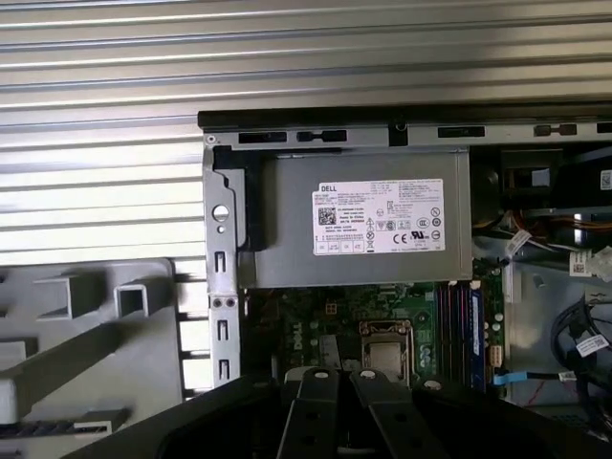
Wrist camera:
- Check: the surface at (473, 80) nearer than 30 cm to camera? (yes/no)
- No.
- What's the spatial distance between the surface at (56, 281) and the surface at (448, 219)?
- They're about 0.337 m apart.
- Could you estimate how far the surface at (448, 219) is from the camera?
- About 0.223 m from the camera.
